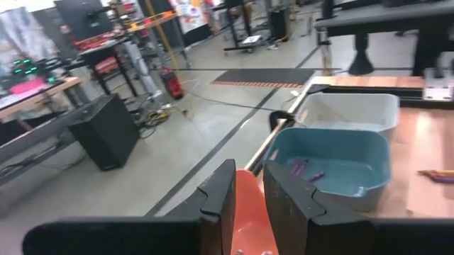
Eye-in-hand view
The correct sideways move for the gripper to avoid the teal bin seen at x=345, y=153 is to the left.
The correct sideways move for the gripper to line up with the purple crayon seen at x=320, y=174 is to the right.
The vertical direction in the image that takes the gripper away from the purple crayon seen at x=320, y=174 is up.
